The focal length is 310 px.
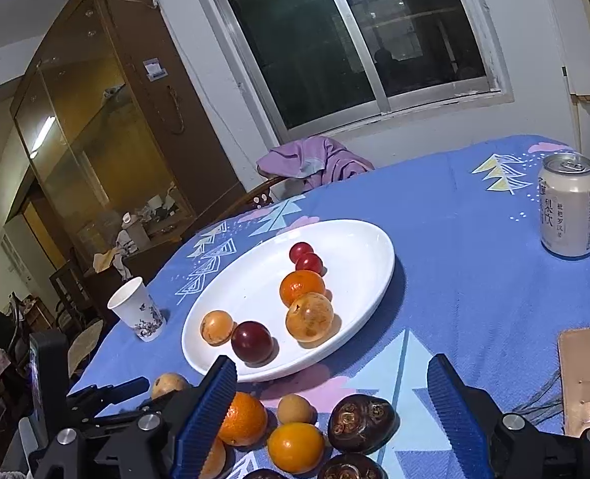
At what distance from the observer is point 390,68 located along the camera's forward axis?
1236mm

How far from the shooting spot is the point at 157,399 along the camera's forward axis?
0.249 m

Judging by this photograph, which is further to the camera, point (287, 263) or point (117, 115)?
point (117, 115)

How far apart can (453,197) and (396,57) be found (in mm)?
1134

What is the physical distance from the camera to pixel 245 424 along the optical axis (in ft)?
0.647

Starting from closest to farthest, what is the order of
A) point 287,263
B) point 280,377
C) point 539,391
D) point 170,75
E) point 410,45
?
1. point 539,391
2. point 280,377
3. point 287,263
4. point 410,45
5. point 170,75

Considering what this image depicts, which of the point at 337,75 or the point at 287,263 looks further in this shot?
the point at 337,75

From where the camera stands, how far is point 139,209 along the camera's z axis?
1586 millimetres

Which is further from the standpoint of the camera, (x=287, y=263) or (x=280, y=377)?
(x=287, y=263)

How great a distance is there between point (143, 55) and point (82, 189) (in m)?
0.849

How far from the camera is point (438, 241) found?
0.335 meters

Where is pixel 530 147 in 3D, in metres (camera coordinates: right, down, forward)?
(0.400, -0.178, 0.418)

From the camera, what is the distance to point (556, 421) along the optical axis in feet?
0.380

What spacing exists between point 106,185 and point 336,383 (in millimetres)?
1679

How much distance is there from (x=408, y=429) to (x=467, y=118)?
1.333 metres

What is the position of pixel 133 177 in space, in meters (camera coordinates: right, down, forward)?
(-0.808, -0.325, 1.402)

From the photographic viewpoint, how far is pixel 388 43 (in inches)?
46.34

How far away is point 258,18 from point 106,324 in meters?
1.909

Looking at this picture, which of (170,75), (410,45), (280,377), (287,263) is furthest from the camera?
(170,75)

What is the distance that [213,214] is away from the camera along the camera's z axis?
1.392 m

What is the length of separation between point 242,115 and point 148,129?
48.5 centimetres

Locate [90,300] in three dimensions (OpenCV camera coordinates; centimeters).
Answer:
(-130.3, 33.2, 165.2)

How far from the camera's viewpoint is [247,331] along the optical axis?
27.3 centimetres
